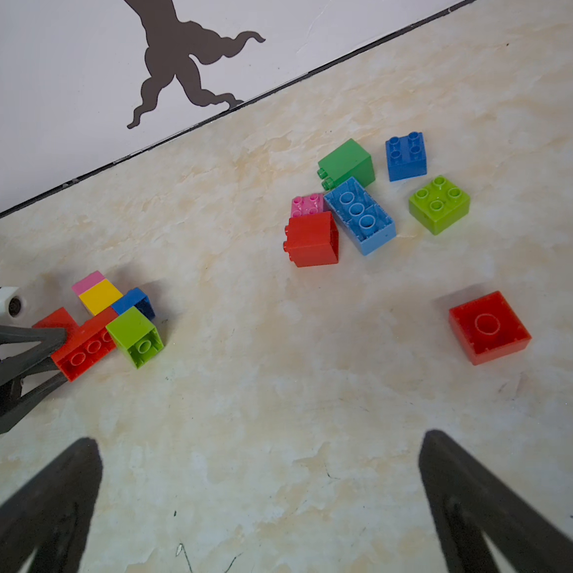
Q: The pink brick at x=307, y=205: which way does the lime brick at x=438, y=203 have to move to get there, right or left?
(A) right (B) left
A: B
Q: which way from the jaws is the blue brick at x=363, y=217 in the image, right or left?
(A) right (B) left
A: A
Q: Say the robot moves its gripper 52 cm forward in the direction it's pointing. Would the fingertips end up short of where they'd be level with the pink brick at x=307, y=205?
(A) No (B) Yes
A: A
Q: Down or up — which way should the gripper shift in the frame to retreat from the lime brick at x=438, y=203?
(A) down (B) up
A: A
